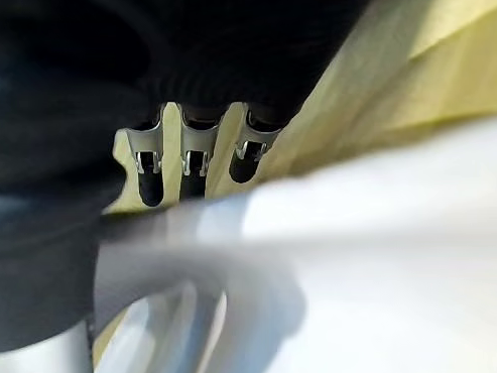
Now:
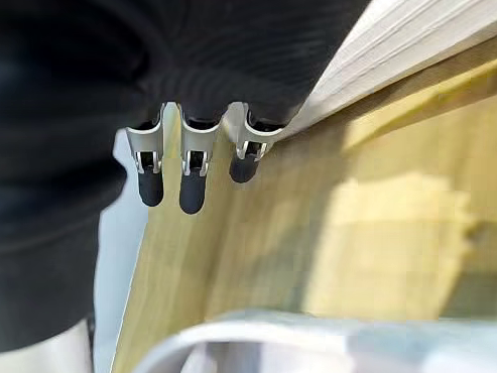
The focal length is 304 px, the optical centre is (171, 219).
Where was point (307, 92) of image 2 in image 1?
on the gripper
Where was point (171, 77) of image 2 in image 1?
on the gripper
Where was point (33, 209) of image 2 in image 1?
on the gripper
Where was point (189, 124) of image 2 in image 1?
on the gripper
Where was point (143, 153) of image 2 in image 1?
on the gripper
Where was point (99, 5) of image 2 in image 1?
on the gripper
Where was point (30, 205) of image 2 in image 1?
on the gripper
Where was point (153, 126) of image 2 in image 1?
on the gripper
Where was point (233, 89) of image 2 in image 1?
on the gripper
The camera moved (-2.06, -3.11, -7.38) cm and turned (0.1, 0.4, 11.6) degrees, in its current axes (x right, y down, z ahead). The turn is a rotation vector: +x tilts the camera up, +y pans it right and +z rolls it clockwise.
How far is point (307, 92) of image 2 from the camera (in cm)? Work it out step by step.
Same point in image 1: it moves with the camera, so can't triangulate
Depth ≈ 7.5 cm
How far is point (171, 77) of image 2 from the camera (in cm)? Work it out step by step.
Same point in image 1: it moves with the camera, so can't triangulate
Depth ≈ 6.0 cm
